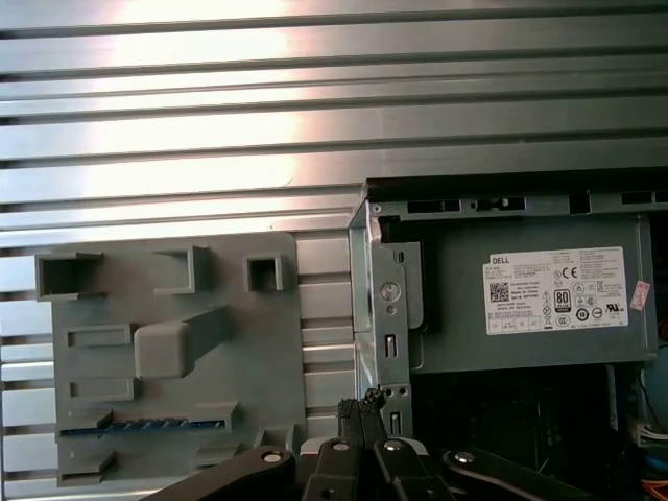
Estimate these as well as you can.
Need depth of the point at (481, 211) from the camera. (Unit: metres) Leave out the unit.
0.21
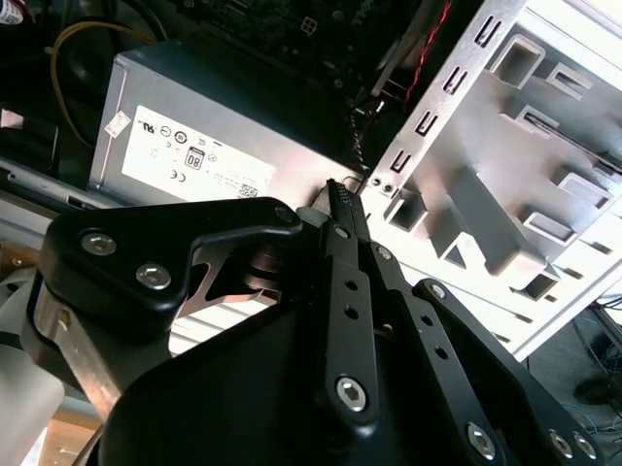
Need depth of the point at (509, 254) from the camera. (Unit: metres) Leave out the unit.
0.25
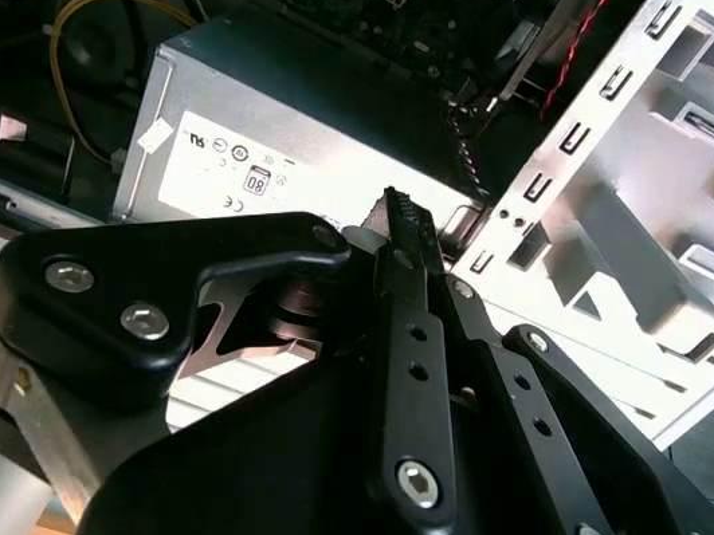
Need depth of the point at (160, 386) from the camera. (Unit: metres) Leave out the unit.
0.08
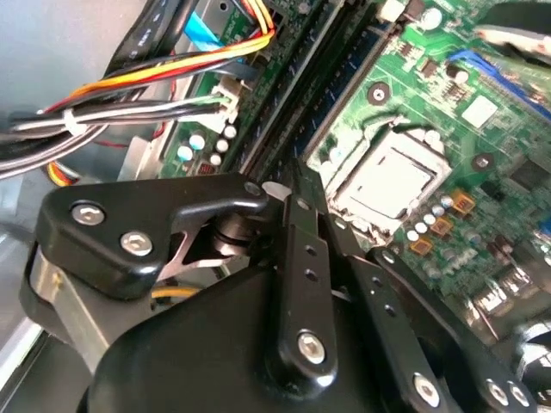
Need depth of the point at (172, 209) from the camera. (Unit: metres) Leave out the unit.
0.09
